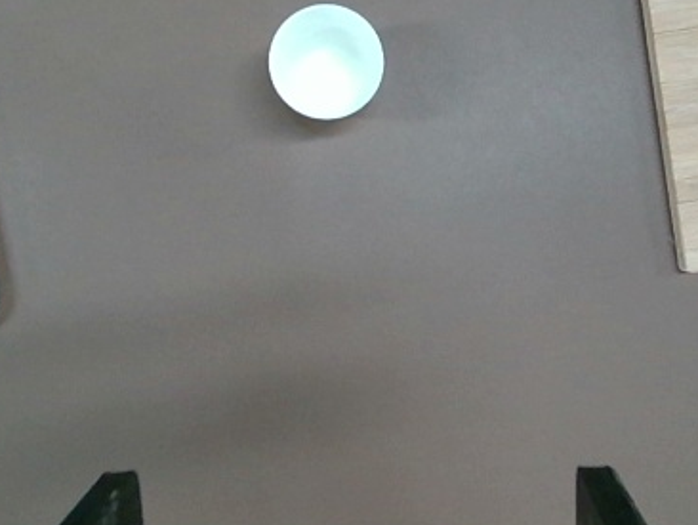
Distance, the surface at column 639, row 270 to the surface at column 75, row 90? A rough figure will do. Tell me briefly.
~46 cm
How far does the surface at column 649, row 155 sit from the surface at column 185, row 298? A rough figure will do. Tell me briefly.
Estimated: 38 cm.
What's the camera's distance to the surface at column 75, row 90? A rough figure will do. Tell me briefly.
It's roughly 58 cm from the lens.
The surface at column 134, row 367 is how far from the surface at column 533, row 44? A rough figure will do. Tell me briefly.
About 40 cm apart.
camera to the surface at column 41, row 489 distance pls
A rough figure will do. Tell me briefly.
It's 61 cm away.
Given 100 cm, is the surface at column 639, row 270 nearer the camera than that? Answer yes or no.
yes
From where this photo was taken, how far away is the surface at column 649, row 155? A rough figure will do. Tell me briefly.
The surface at column 649, row 155 sits about 56 cm away.
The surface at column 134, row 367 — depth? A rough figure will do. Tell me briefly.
Estimated at 60 cm.
